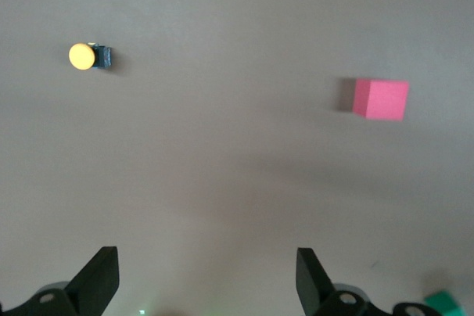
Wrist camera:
TCP aim correction toward the cube @ (378, 98):
0.25 meters to the right; 0.12 meters up
the cube @ (378, 98) distance along gripper axis:
0.32 meters
